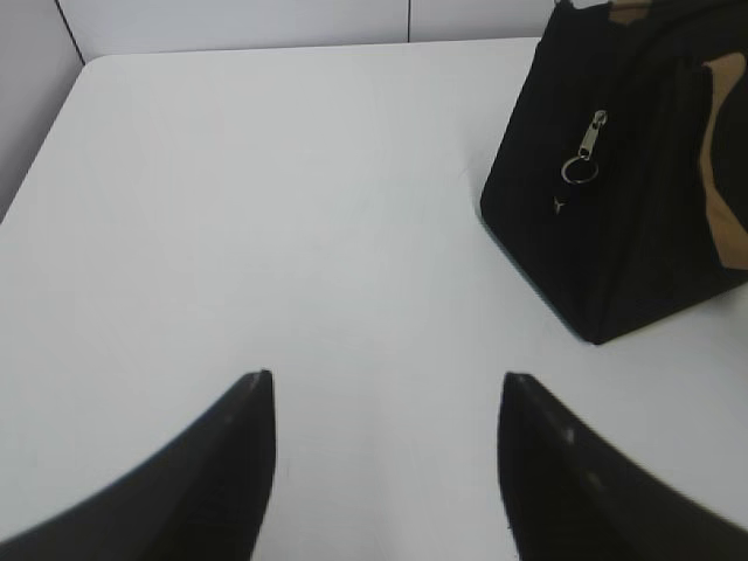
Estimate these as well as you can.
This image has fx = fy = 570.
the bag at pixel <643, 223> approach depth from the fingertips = 24 cm
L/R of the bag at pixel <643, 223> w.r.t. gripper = right
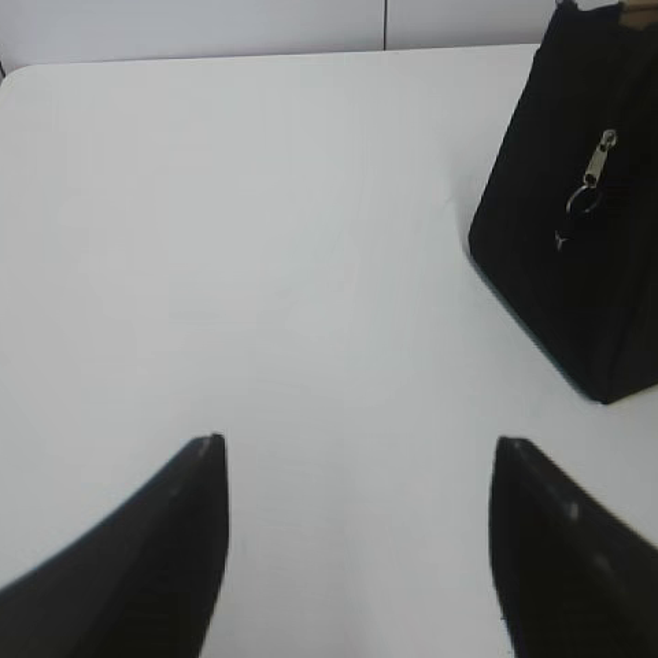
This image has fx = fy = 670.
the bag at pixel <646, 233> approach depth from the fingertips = 24 cm
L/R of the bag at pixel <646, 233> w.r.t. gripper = right
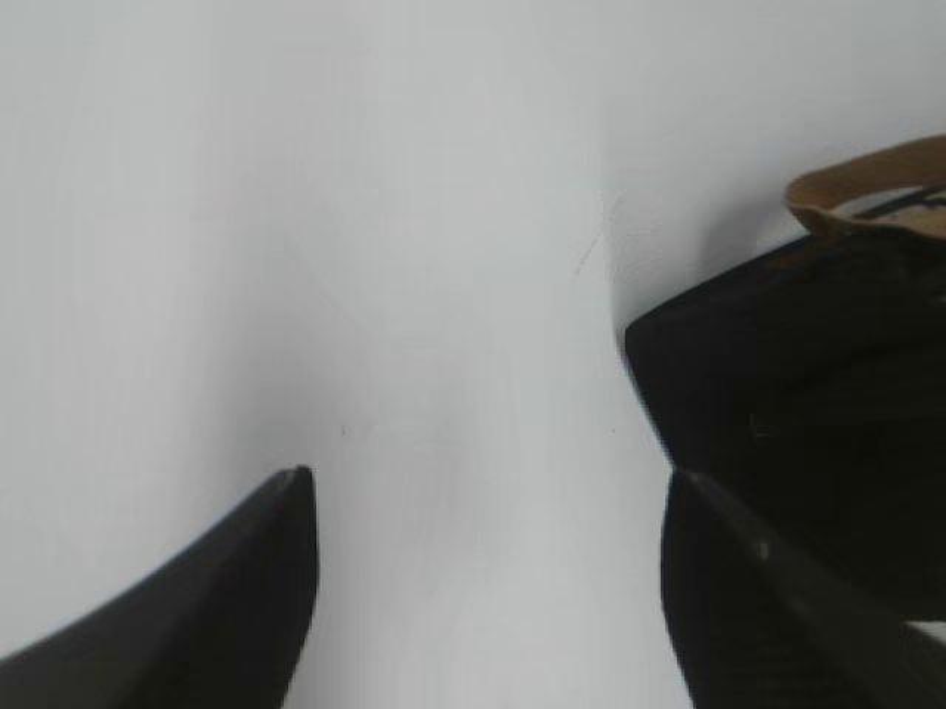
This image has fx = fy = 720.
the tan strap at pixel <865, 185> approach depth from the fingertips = 28 cm
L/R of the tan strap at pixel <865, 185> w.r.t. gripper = right
